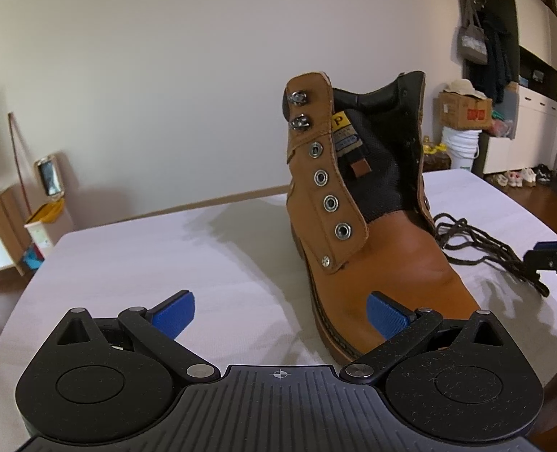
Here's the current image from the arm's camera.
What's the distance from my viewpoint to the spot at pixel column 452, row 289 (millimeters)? 154 mm
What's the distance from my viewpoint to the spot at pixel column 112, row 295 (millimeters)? 257 mm
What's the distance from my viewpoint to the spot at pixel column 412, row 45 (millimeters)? 1406 mm
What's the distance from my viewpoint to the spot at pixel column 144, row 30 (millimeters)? 1083 mm
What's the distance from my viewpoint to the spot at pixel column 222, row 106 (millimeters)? 1457 mm
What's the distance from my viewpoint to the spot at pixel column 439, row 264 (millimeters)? 171 mm
